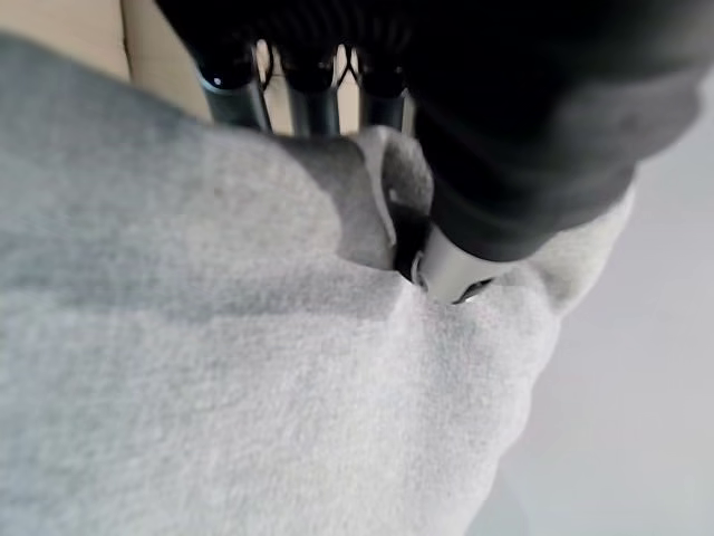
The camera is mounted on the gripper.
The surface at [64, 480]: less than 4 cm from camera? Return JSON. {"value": false}
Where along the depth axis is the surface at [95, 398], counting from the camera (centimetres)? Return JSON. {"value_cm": 7.4}
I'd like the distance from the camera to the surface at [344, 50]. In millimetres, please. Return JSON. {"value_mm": 135}
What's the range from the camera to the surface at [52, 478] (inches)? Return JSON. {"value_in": 2.7}
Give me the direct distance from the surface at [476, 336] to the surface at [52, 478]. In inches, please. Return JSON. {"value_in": 4.5}
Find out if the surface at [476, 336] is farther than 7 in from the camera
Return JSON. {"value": false}
